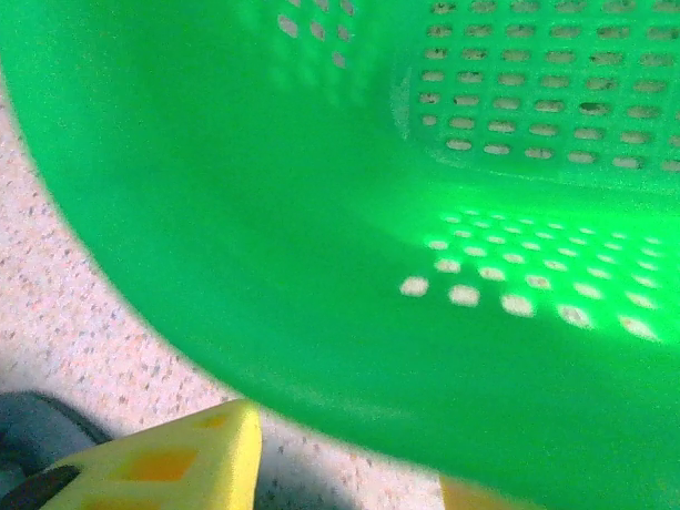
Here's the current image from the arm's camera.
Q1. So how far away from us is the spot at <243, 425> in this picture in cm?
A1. 7.9

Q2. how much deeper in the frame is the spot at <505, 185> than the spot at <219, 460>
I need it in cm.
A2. 6.9

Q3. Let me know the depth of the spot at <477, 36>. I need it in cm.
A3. 13.3

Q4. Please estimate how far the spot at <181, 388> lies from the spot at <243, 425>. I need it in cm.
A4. 11.3

